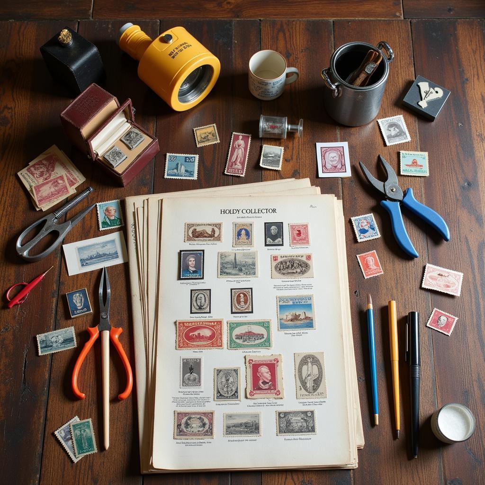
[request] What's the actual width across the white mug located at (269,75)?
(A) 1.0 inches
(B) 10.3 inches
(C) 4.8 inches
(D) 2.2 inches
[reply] D
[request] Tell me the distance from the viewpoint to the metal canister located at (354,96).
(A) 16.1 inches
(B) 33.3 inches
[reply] B
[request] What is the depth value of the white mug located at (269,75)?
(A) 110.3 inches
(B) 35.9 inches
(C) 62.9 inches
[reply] B
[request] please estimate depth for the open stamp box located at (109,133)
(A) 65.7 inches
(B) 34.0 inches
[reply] B
